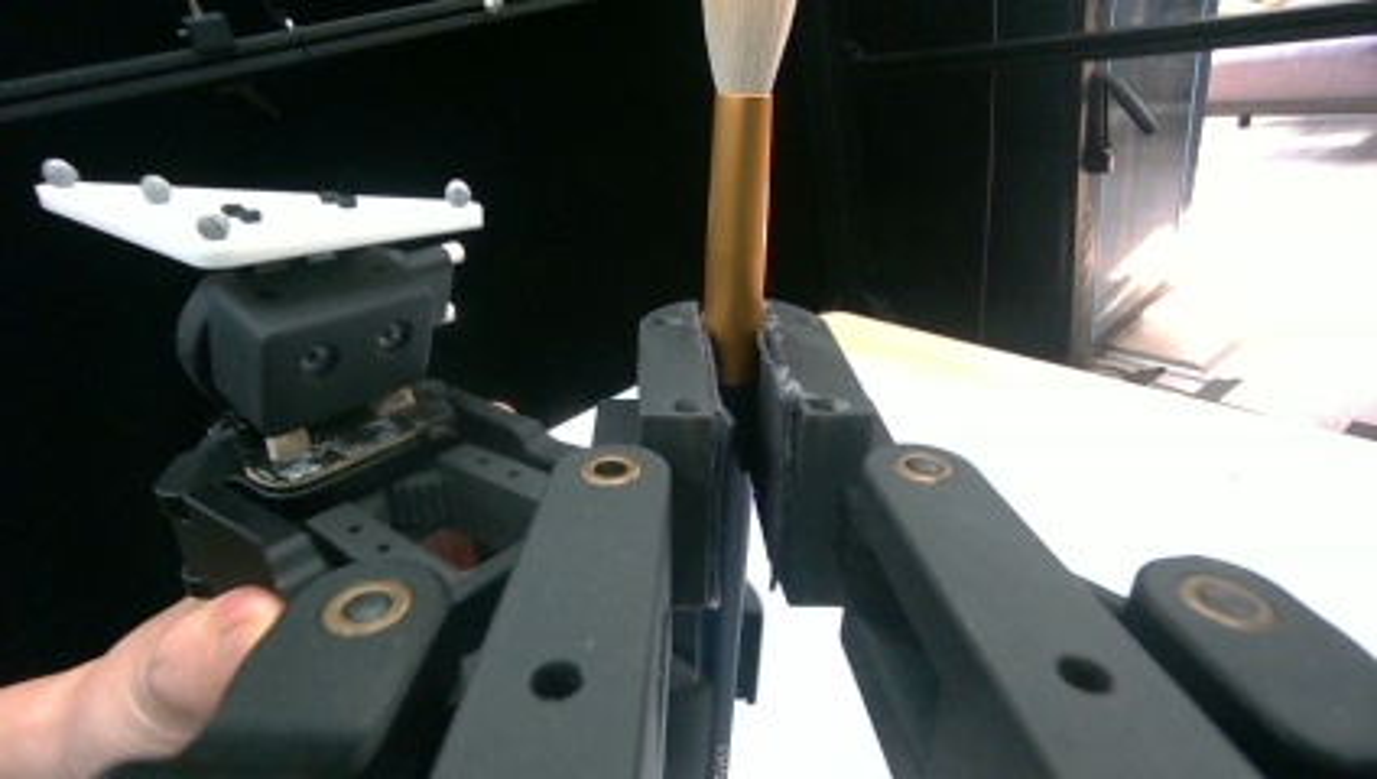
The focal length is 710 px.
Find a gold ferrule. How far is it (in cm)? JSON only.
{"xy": [738, 186], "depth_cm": 9.9}
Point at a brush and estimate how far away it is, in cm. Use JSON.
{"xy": [732, 264], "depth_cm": 10.3}
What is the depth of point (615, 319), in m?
1.374
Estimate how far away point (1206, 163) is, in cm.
279.0
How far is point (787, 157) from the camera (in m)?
1.493
